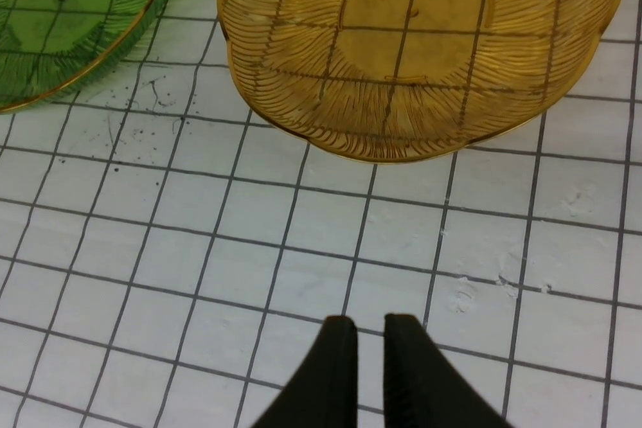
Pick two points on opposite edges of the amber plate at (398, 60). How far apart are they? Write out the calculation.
True span ≈ 21.7 cm
Edges: (229, 63), (588, 63)
Span in the image = 588 − 229 = 359 px
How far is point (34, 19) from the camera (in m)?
0.476
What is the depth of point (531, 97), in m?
0.350
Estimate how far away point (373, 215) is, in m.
0.360
